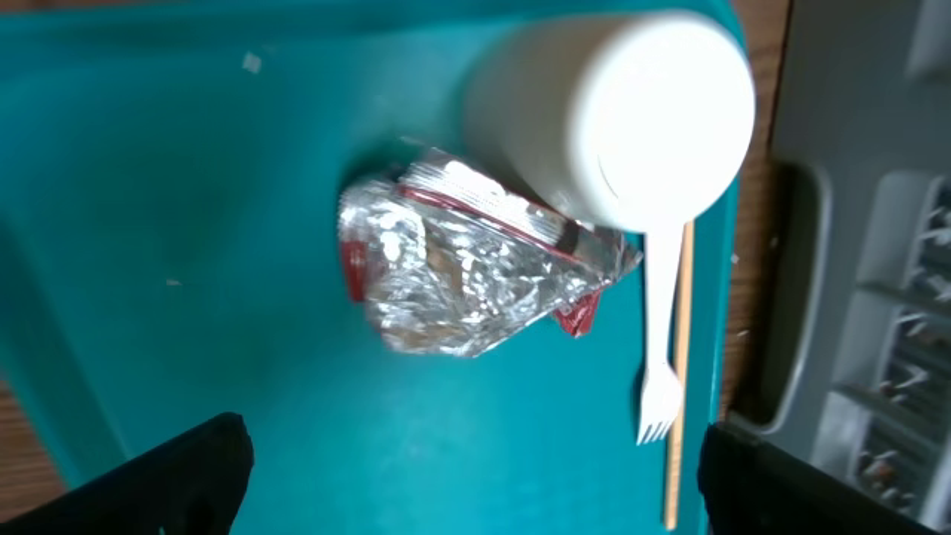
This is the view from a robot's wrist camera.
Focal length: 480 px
the crinkled red-and-silver wrapper @ <467, 260> separation from fingertips:
8.4 cm
